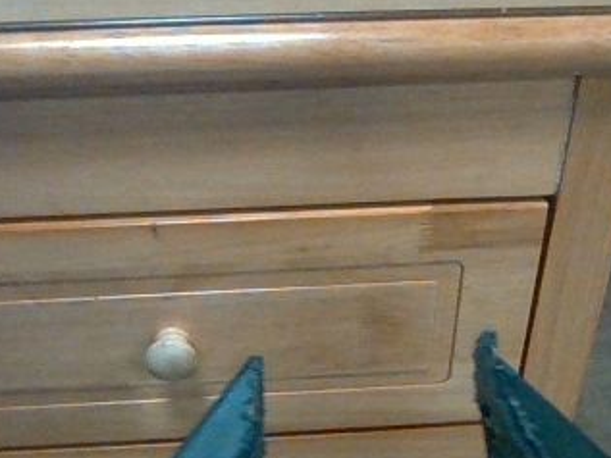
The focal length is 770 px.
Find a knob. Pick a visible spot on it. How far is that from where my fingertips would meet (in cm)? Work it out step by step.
Where the fingertips would meet: at (356, 376), depth ≈ 10.0 cm
Knob: at (174, 355), depth ≈ 37.7 cm
Forward = object depth - fingertip depth = 37.7 - 10.0 = 27.7 cm
Right of the fingertips ≈ -6.8 cm
Down from the fingertips ≈ 5.2 cm
Straight-line distance = √(forward² + right² + down²) = √(27.7² + (-6.8)² + 5.2²) = 29.0 cm
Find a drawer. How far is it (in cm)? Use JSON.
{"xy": [162, 318], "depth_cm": 38.2}
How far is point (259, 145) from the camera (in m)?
0.335
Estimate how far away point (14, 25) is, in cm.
30.4
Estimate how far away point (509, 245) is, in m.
0.374
